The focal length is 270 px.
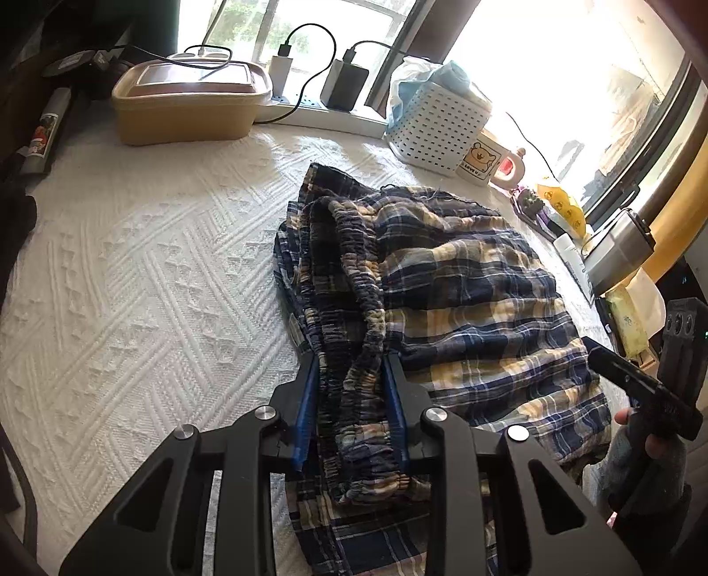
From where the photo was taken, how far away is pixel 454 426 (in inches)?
2.70

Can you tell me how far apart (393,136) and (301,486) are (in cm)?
38.5

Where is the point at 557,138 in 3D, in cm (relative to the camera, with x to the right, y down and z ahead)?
(136.5, -102.3, 118.6)

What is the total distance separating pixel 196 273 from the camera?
0.139 m

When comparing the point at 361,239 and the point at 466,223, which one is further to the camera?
the point at 466,223

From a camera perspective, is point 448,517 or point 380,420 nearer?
point 448,517

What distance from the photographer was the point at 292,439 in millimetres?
69

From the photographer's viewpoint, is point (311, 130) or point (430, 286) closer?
point (430, 286)

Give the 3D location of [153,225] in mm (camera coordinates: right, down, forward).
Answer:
(-132, -45, 142)

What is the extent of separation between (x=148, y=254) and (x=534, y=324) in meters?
0.255

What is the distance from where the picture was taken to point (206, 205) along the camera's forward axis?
168 mm

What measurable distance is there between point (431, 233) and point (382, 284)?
1.83 inches

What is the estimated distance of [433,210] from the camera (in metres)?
0.160

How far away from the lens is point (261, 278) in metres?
0.154

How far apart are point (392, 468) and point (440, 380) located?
0.047 metres

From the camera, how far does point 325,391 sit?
108 millimetres

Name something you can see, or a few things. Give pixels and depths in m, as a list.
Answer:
- navy-and-tan plaid cotton pants [443,301]: 0.133 m

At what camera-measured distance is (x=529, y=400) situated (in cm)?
12.4
